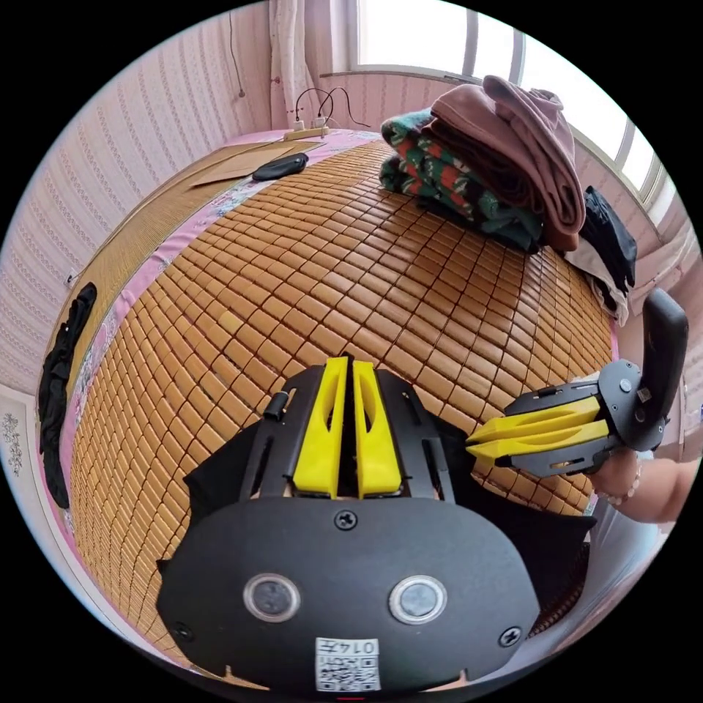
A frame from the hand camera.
The spot at <504, 474> and the spot at <274, 414>: which of them is farther from the lens? Reply in plain English.

Probably the spot at <504, 474>.

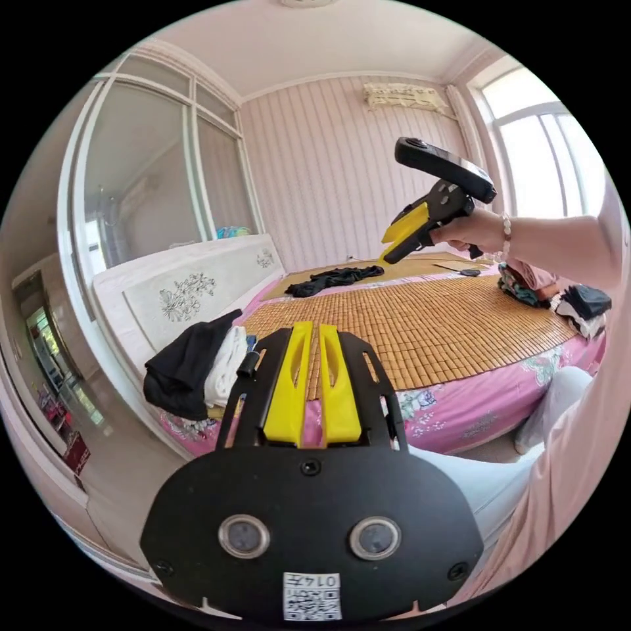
The spot at <253, 166> and the spot at <317, 485>: which of them is farther from the lens? Reply in plain English.

Probably the spot at <253, 166>.

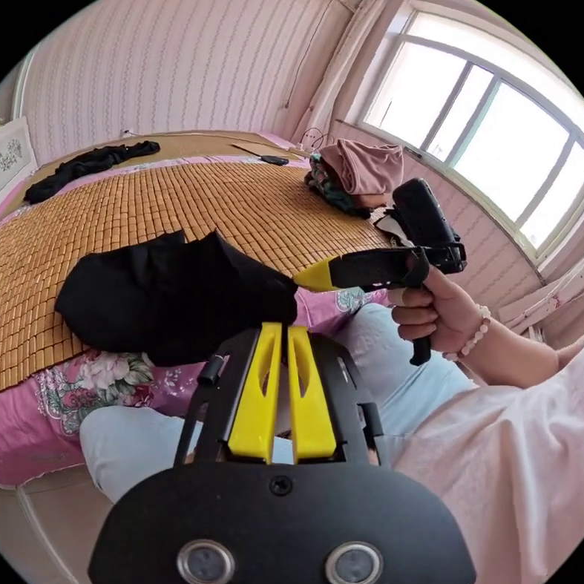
The spot at <323, 409> and the spot at <320, 158>: which of them is farther from the lens? Reply in plain English.

Probably the spot at <320, 158>.

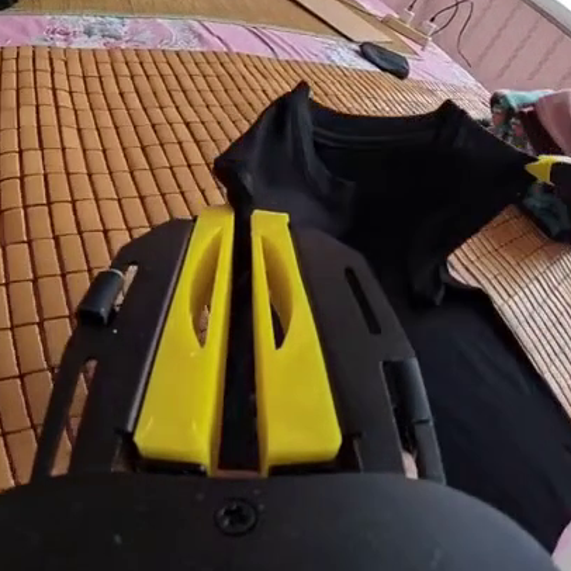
The spot at <155, 72> and the spot at <478, 58>: which of them is farther from the lens? Reply in plain English.

Probably the spot at <478, 58>.

